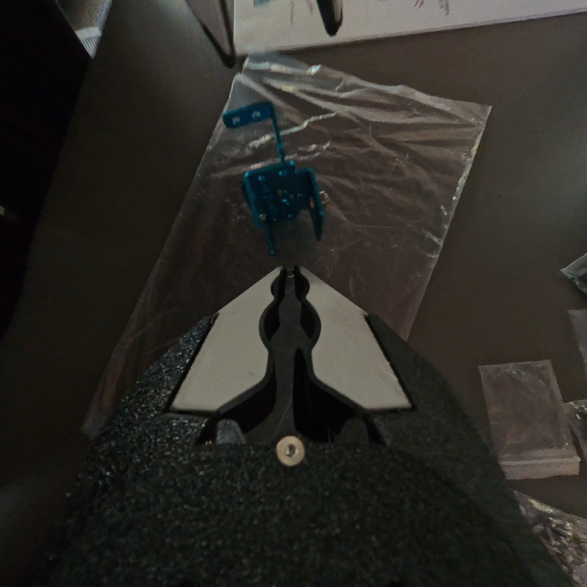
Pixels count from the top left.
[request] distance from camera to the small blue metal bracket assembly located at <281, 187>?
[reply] I'd say 13.0 centimetres.
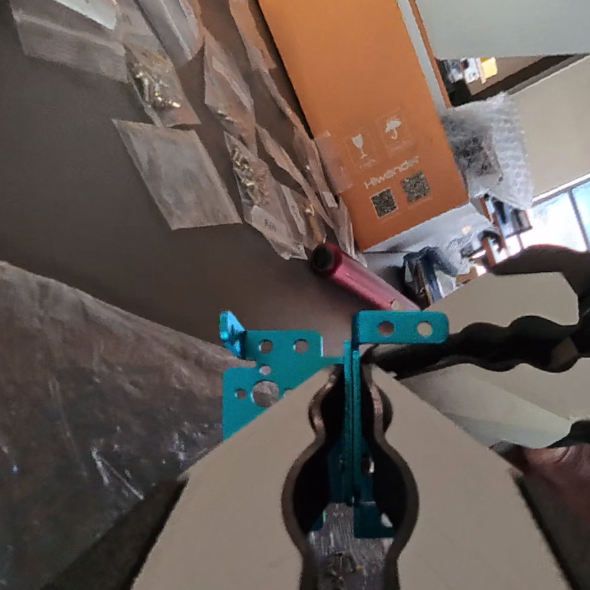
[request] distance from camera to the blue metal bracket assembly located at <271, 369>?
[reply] I'd say 14.6 centimetres.
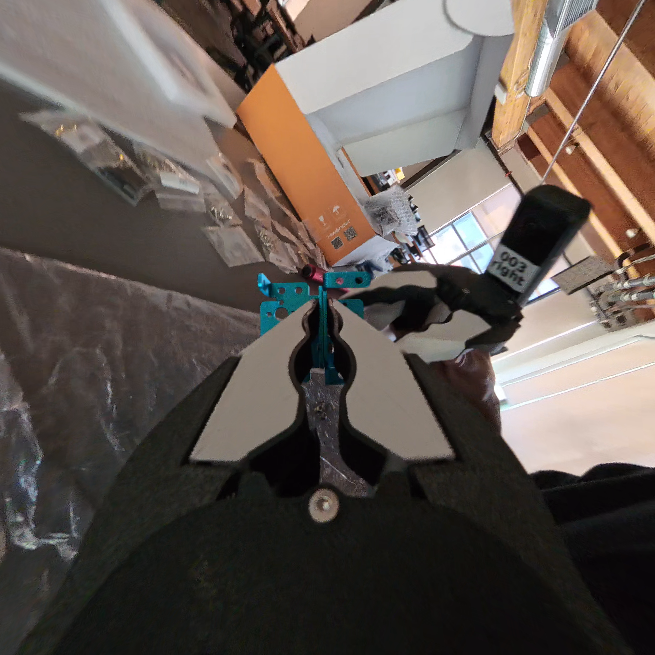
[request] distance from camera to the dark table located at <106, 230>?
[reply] I'd say 16.0 centimetres.
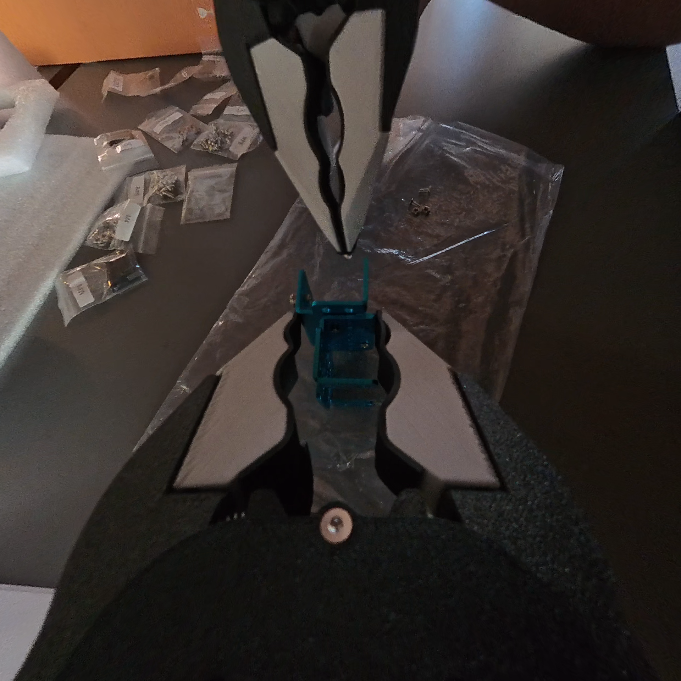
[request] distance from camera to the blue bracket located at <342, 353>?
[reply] I'd say 17.0 centimetres.
